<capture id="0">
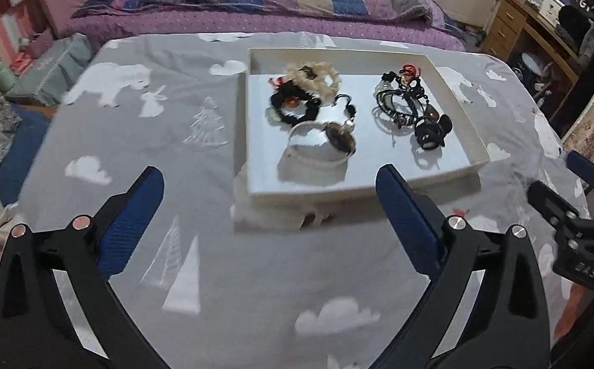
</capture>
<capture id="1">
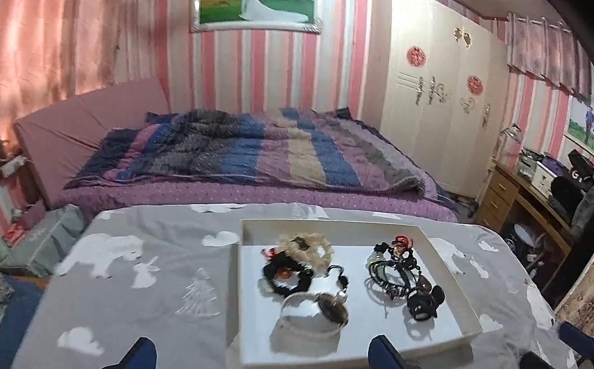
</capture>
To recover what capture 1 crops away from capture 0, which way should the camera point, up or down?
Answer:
Down
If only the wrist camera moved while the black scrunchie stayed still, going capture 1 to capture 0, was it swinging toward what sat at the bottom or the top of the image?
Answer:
The bottom
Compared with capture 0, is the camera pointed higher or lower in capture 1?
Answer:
Higher
